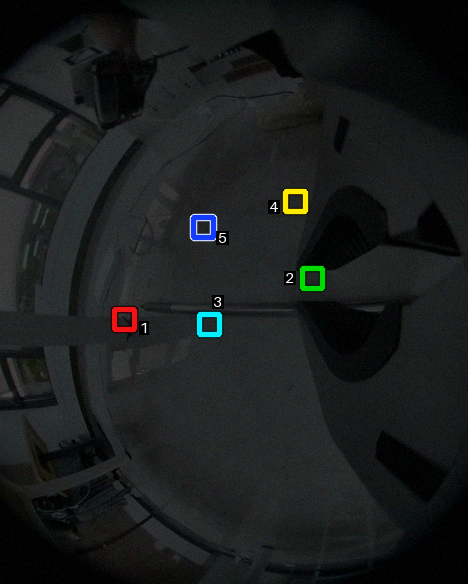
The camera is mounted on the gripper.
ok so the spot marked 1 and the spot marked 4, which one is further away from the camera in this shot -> The spot marked 1, by depth.
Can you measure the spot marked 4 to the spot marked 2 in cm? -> Straight line: 12.2 centimetres.
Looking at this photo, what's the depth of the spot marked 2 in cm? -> Close to 16.0 centimetres.
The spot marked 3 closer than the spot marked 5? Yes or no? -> yes
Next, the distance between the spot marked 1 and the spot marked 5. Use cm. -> Just about 31.8 centimetres.
